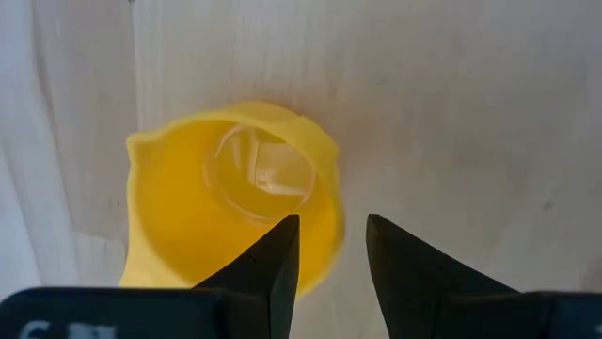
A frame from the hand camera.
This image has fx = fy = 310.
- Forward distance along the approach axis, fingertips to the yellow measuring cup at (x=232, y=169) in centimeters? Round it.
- Around 5 centimetres to go.
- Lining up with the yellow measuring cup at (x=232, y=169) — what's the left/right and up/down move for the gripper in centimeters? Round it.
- Shift it 5 centimetres left and 1 centimetre up.
